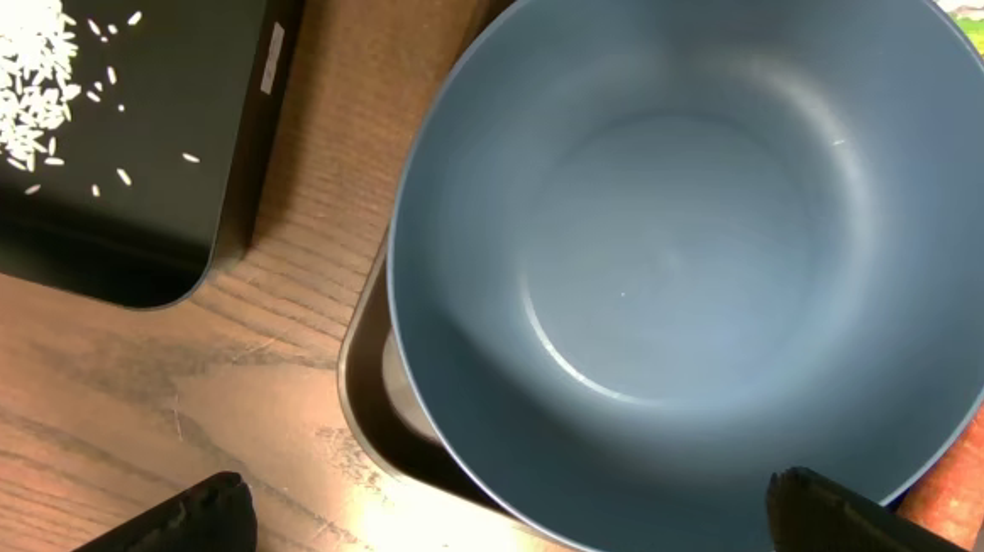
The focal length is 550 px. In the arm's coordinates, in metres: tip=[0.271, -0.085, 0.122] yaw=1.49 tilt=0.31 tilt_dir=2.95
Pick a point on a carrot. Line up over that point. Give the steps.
Carrot: pixel (945, 505)
Going straight down, the gripper lands at: (493, 349)
Gap right in the image ~ 0.179 m
Gap up in the image ~ -0.060 m
Image right, in the arm's axes = (cos(yaw), sin(yaw)) = (cos(1.49), sin(1.49)) = (0.081, 0.997)
Image up, in the arm's axes = (-sin(yaw), cos(yaw)) = (-0.997, 0.081)
Move = gap right * image right + gap up * image up = 0.179 * (0.081, 0.997) + (-0.060) * (-0.997, 0.081) = (0.074, 0.174) m
Target = tip + move = (0.271, -0.085) + (0.074, 0.174) = (0.345, 0.089) m
Length of the move = sqrt(0.074**2 + 0.174**2) = 0.189 m
Already lined up (within 0.02 m)? 0.189 >= 0.02, so no
